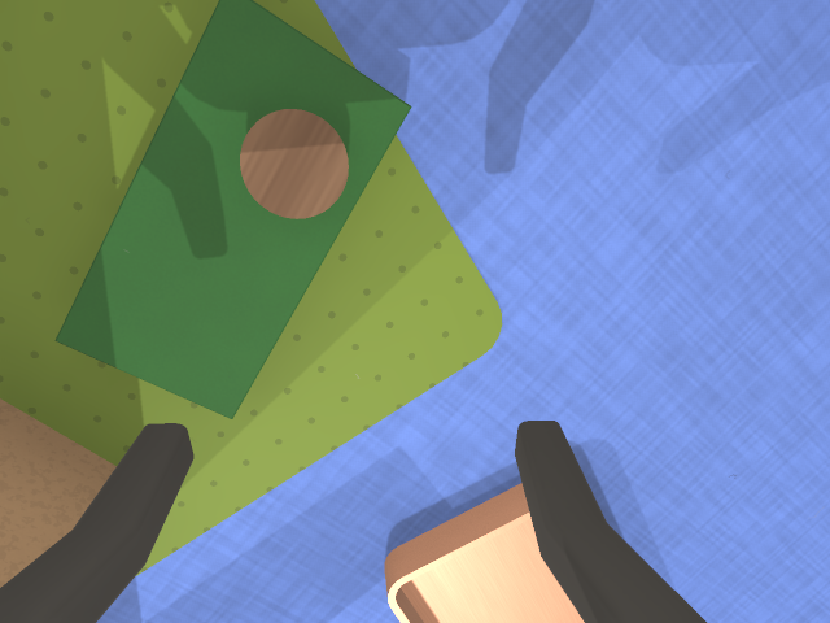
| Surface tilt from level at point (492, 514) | 90 deg |
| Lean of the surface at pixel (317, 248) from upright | 90 deg |
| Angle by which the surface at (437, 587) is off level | 0 deg |
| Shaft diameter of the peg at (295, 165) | 1.1 inches |
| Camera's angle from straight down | 19 deg |
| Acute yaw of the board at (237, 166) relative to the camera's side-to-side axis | 58 deg |
